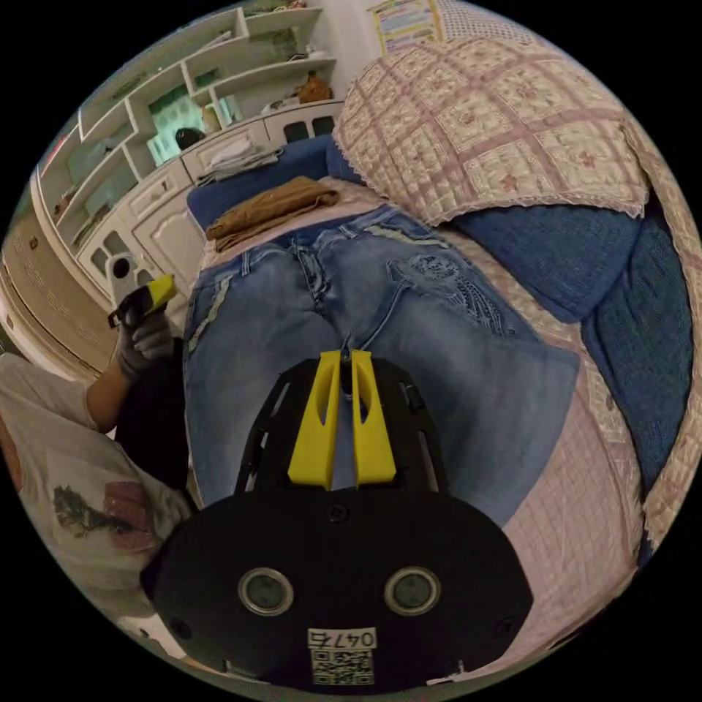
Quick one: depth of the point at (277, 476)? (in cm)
5.8 cm

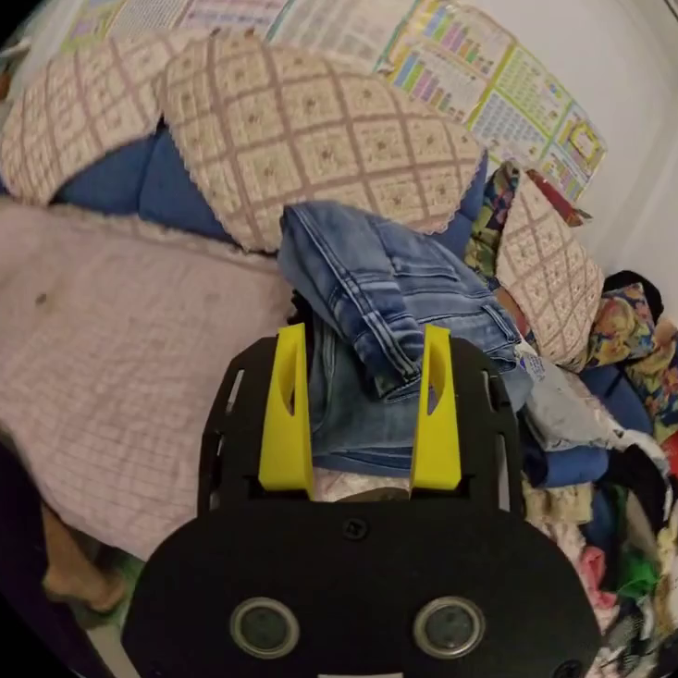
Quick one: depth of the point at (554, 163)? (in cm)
99.2 cm

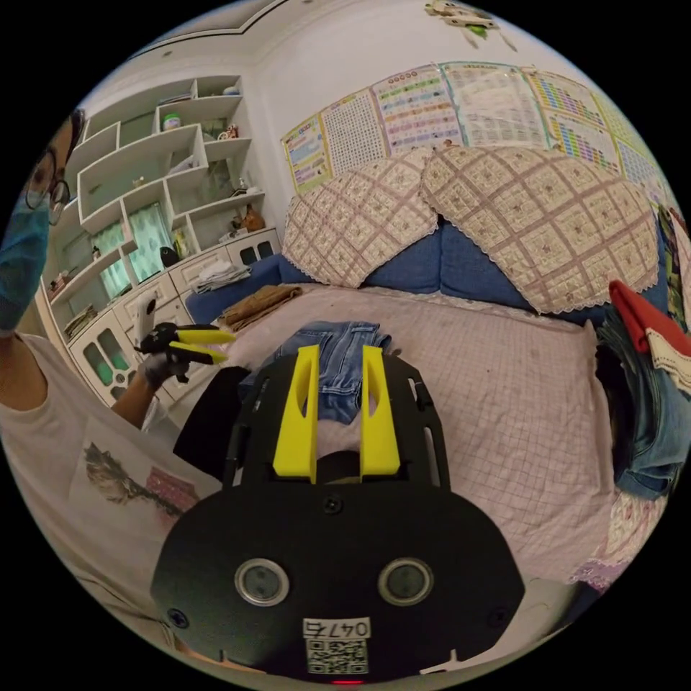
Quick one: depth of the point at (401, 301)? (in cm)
85.2 cm

